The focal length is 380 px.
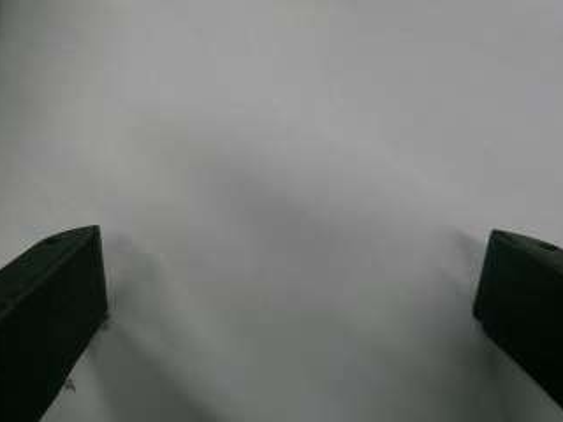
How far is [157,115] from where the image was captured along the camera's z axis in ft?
0.433

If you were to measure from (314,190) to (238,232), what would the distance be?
2.8 centimetres

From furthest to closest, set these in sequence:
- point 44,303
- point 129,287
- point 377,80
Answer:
point 377,80 > point 129,287 > point 44,303

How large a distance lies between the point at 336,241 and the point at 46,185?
0.095 meters

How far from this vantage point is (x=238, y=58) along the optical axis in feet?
0.477

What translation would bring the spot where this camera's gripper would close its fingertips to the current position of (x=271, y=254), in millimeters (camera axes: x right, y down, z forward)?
(-3, 4, 2)

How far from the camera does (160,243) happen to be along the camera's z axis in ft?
0.372

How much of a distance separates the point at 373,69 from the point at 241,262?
9.0 cm

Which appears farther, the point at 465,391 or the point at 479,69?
the point at 479,69

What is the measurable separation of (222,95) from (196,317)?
3.09 inches

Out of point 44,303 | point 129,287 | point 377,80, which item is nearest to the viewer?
point 44,303

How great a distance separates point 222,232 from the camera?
0.380ft

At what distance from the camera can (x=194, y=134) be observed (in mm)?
130

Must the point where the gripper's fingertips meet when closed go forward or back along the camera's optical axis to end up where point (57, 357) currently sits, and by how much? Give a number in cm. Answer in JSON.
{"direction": "back", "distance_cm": 4.5}

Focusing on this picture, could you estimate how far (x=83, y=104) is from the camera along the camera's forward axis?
13.2cm

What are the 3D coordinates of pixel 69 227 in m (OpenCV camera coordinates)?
(-0.066, 0.005, 0.114)

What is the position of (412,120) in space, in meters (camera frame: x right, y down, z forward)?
(0.046, -0.032, 0.138)

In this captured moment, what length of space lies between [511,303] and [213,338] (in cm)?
7.1

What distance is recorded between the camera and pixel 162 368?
0.328 ft

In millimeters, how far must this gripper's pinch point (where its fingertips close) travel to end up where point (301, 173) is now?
26

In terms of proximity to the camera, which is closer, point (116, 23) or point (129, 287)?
point (129, 287)

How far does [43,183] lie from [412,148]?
0.124m

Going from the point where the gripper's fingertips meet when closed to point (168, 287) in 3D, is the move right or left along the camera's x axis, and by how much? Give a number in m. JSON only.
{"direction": "left", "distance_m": 0.033}

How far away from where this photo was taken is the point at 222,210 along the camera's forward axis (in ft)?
0.390

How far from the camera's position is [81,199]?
117mm

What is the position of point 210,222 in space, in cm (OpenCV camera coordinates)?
(-2.2, 0.4, 11.7)
